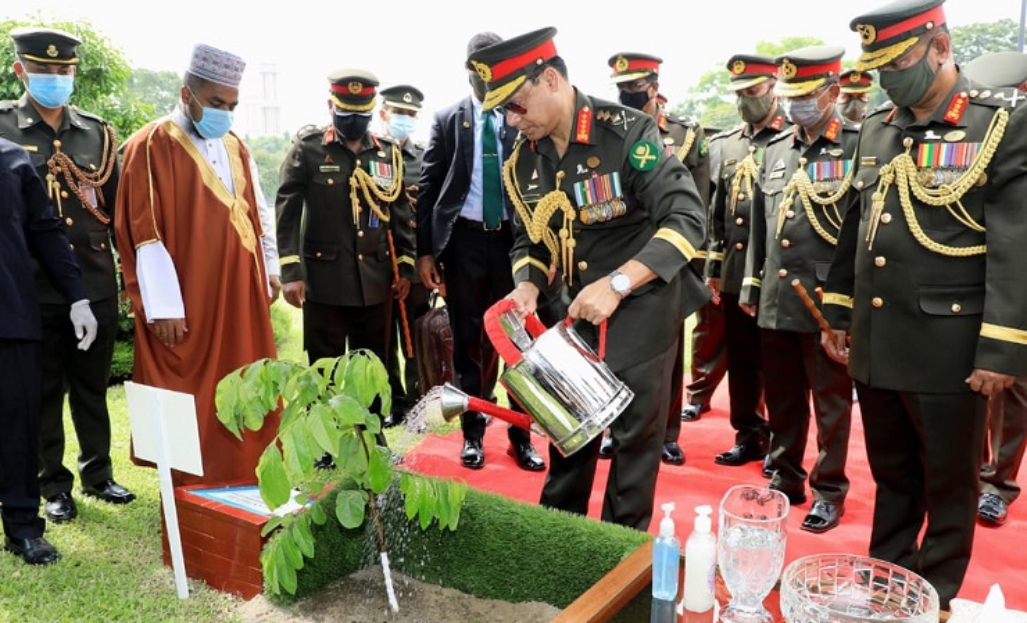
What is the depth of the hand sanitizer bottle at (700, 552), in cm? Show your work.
Endpoints: (700, 505), (698, 613)
Actual span ≈ 20.7 cm
Span in the image = √((700 − 698)² + (613 − 505)²) = 108 px
Focal length ≈ 830 px
Depth = focal length × actual span / span in the image = 830 × 20.7 / 108 = 159.1 cm
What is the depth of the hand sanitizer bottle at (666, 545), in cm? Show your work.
Endpoints: (667, 502), (665, 600)
Actual span ≈ 18.9 cm
Span in the image = √((667 − 665)² + (600 − 502)²) = 98 px
Depth = focal length × actual span / span in the image = 830 × 18.9 / 98 = 160.1 cm
